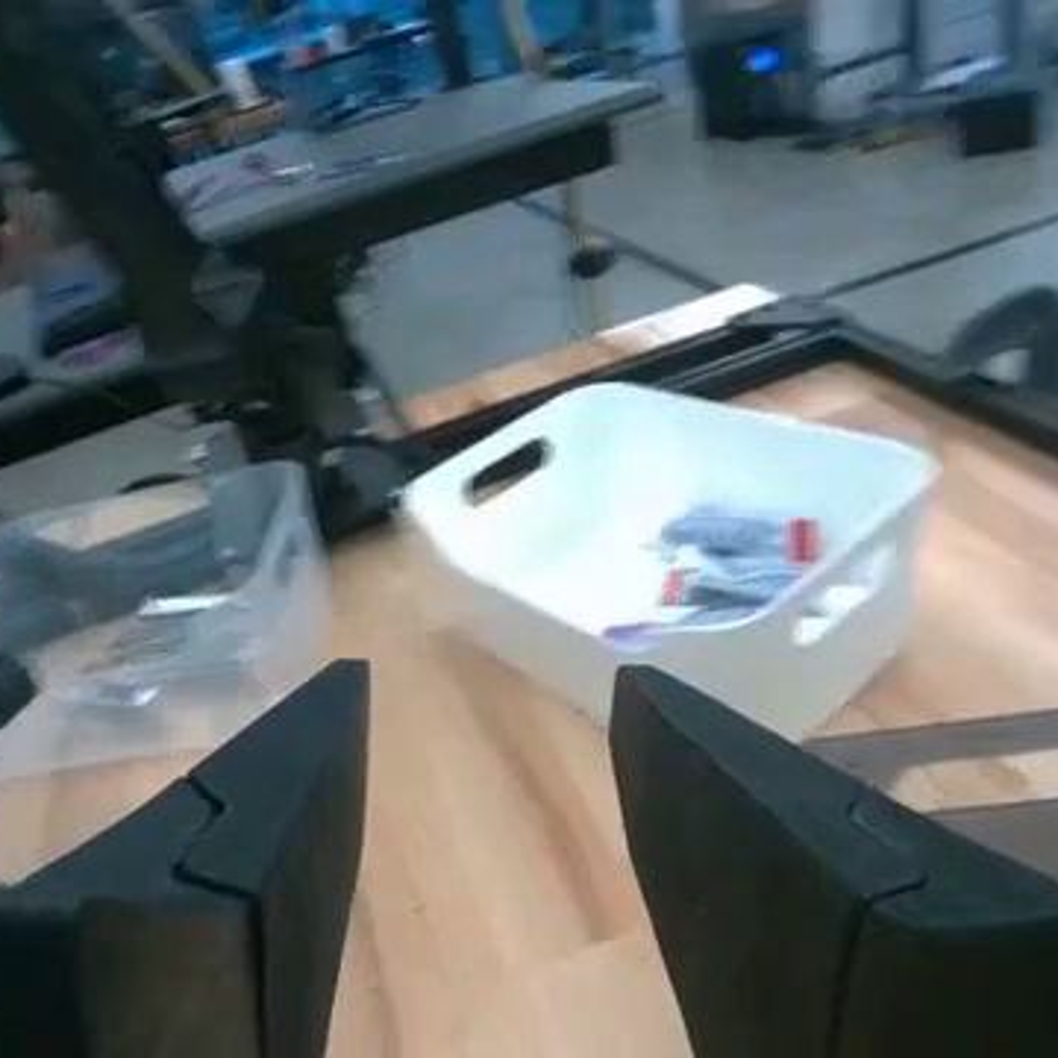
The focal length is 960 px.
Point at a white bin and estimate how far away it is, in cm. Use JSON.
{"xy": [645, 454], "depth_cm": 46.3}
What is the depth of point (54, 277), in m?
1.115
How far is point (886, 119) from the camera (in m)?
4.116
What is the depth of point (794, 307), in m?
0.671
